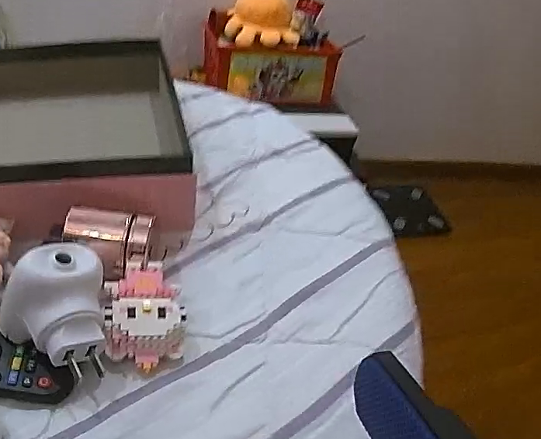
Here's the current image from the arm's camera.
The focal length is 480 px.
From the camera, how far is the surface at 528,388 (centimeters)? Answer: 114
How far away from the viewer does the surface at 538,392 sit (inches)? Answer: 45
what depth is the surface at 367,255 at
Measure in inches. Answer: 13
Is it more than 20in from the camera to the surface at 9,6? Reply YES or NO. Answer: YES.
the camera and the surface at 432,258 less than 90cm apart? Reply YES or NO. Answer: NO.
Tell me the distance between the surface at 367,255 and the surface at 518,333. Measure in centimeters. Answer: 123
